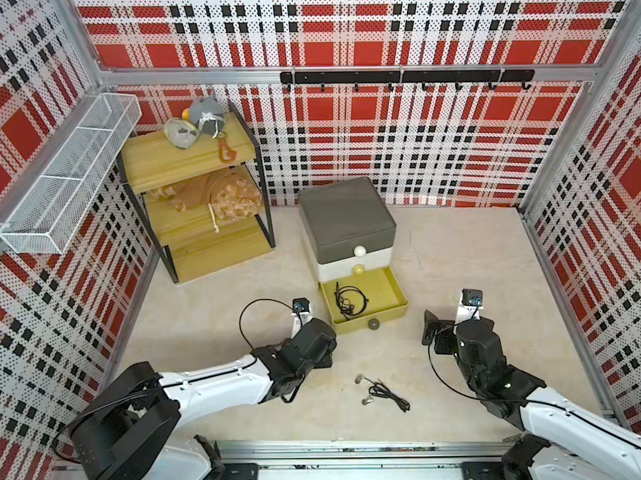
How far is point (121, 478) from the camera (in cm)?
41.9
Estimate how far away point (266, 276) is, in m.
1.078
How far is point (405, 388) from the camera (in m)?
0.875
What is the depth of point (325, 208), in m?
0.949
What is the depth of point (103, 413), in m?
0.445
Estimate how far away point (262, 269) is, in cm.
110.8
